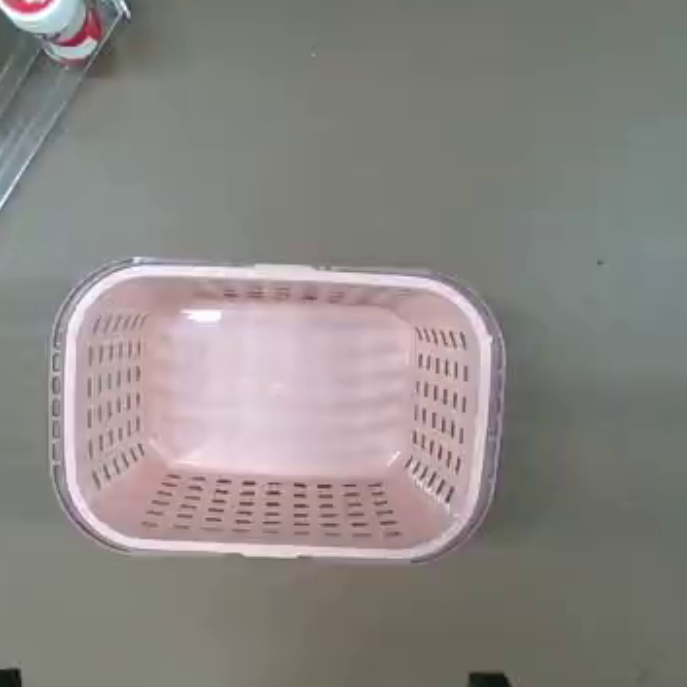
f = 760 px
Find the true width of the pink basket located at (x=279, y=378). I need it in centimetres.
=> approximately 19.9 centimetres
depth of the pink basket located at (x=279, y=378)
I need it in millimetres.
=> approximately 669 millimetres
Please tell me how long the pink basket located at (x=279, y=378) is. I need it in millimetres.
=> approximately 302 millimetres
